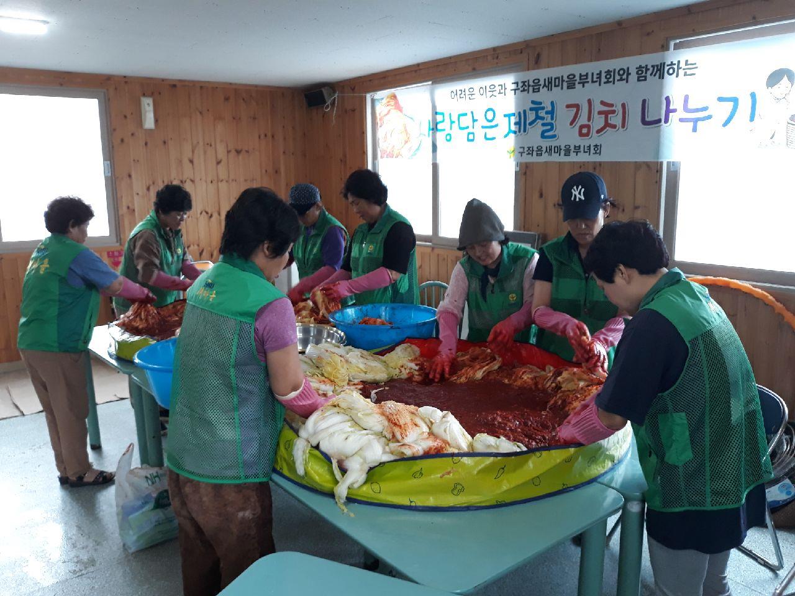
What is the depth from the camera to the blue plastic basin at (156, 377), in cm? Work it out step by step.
Opposite edges: (173, 337), (166, 409)
Physical size across the line of sight ≈ 23.5 cm
Apparent size = √((173 - 166)² + (409 - 337)²) = 72 px
Focal length ≈ 610 px
Depth = focal length × physical size / apparent size = 610 × 23.5 / 72 = 199.1 cm
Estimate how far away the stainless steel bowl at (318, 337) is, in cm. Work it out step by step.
Opposite edges: (297, 344), (344, 334)
Physical size across the line of sight ≈ 21.0 cm
Apparent size = √((344 - 297)² + (344 - 334)²) = 48 px
Depth = focal length × physical size / apparent size = 610 × 21.0 / 48 = 266.9 cm
